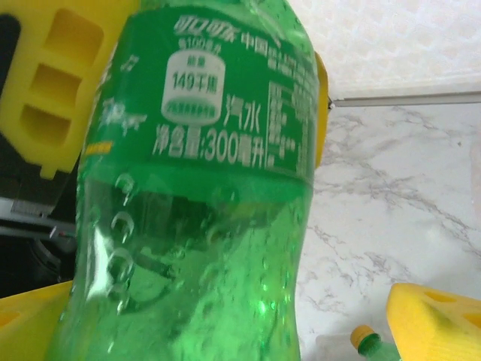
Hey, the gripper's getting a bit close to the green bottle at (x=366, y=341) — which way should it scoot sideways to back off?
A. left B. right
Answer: A.
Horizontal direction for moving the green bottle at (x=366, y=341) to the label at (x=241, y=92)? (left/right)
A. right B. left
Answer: B.
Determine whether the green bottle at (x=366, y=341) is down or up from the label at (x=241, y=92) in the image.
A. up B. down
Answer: B.
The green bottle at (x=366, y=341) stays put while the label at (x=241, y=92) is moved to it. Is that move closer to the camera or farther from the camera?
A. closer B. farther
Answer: B.
